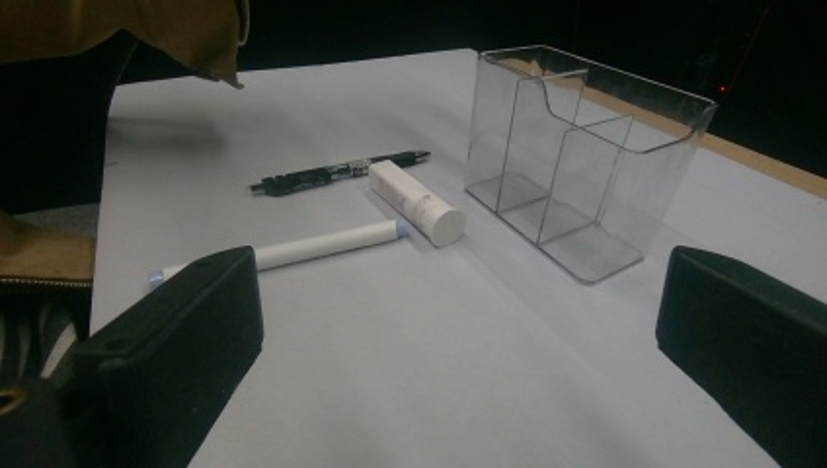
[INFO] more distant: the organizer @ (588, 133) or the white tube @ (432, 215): white tube
